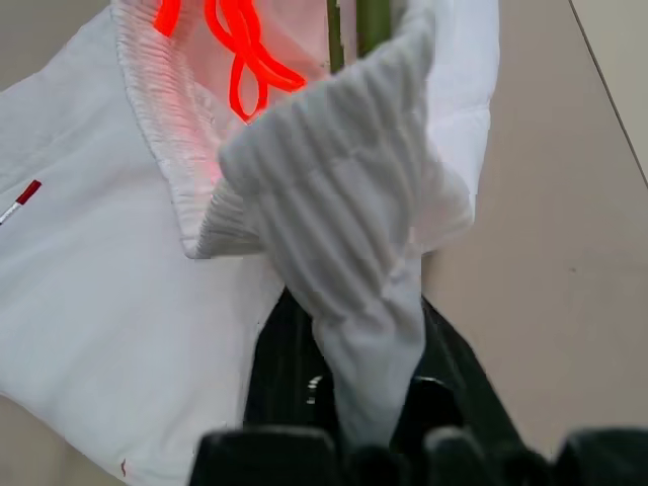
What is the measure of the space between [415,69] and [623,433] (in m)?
0.056

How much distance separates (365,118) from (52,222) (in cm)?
19.0

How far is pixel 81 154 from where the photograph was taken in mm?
200

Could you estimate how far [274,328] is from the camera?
2.60 inches

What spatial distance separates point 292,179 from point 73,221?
0.175 meters

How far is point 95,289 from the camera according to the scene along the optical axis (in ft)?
0.590

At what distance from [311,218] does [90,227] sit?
0.558 ft

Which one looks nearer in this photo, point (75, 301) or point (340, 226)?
point (340, 226)

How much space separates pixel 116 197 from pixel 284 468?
0.186 metres

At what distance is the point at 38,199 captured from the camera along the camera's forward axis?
0.193 metres

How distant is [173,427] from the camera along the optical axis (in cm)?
16.0

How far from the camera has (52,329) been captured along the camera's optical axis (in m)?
0.171

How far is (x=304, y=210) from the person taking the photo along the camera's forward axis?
0.062m

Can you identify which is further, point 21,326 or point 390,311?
point 21,326

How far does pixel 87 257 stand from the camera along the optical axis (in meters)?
0.186

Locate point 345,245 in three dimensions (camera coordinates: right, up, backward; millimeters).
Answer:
(4, 0, -61)

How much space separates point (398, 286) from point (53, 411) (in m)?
0.166

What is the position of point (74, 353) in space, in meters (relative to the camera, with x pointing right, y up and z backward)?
(-0.104, -0.047, -0.167)

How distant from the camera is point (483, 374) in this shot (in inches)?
2.41

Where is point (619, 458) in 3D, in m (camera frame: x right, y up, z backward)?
(0.036, -0.026, -0.048)

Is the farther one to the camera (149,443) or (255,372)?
(149,443)
